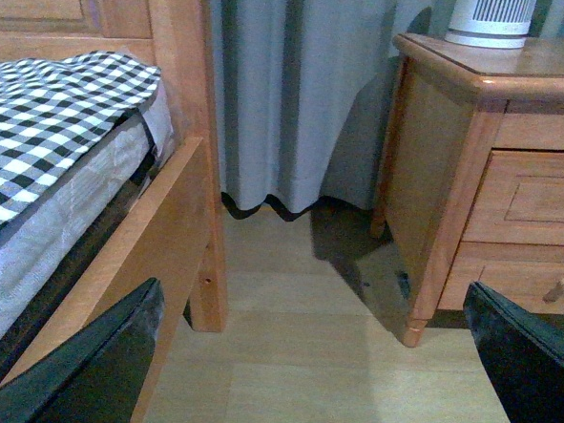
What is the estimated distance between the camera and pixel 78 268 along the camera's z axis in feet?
0.88

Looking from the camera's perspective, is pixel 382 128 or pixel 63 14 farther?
pixel 382 128

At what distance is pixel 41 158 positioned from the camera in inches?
9.54

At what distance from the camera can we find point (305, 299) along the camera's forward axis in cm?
79.3

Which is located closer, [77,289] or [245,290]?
[77,289]

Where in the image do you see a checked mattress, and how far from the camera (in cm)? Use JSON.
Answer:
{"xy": [40, 115], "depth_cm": 28.3}

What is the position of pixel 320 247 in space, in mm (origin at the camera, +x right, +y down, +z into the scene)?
(96, 91, 958)

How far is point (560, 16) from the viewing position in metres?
0.73

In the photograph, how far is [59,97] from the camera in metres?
0.31

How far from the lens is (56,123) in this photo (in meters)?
0.28

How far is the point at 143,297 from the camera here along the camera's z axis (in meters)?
0.09

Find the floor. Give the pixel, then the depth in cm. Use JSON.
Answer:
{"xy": [298, 297], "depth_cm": 79.6}

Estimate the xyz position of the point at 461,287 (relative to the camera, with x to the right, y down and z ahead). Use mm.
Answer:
(280, 119, 592)

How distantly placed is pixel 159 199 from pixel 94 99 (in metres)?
0.10

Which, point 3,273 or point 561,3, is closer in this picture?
point 3,273

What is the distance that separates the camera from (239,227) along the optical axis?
3.387ft

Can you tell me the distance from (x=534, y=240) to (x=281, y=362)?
0.44m

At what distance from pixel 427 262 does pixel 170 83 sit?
0.43 m
